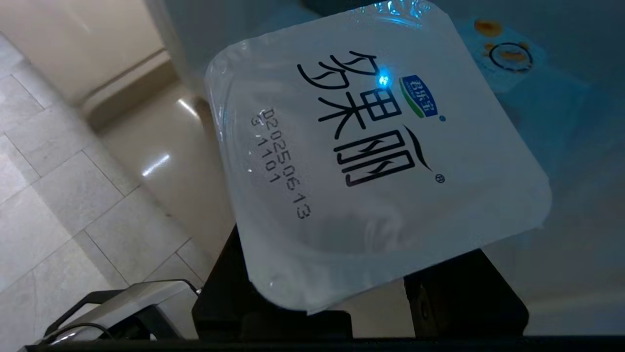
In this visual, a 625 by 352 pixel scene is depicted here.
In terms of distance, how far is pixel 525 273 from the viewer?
21.9 centimetres

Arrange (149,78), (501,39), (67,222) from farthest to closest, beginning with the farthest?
(67,222) → (149,78) → (501,39)

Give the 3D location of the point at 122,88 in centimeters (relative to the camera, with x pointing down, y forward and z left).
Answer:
(-9.5, 34.3, 20.5)

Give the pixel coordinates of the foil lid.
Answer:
[375,156]

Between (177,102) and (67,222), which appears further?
(67,222)

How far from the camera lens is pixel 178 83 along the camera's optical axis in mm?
365

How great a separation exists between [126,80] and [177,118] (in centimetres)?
6.5

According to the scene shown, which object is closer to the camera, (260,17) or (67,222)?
(260,17)

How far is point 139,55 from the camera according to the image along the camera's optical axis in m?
0.403

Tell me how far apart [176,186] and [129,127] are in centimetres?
9.4

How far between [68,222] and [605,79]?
141.1cm

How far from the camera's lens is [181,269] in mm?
1025

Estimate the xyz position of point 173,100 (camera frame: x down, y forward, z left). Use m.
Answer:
(-0.087, 0.367, 0.162)

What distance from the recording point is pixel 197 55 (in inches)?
11.44

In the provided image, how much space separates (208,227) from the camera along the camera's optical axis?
299 millimetres

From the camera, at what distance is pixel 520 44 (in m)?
0.247

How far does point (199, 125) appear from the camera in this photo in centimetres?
35.2

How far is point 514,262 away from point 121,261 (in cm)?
114.8
